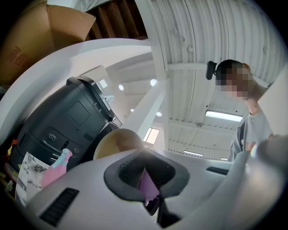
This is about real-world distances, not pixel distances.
Prompt: How far is the spot at pixel (174, 117) from the spot at pixel (117, 106)? Tell me briefly.
Response: Roughly 543 cm in a straight line.

Prompt: Give me the depth of the spot at pixel (87, 101). Tell me briefly.
Response: That's 44 cm.

Prompt: Estimate the extra distance from the camera to the spot at pixel (117, 106) compared with the spot at pixel (174, 117). Tell me briefly.
Response: 387 cm.

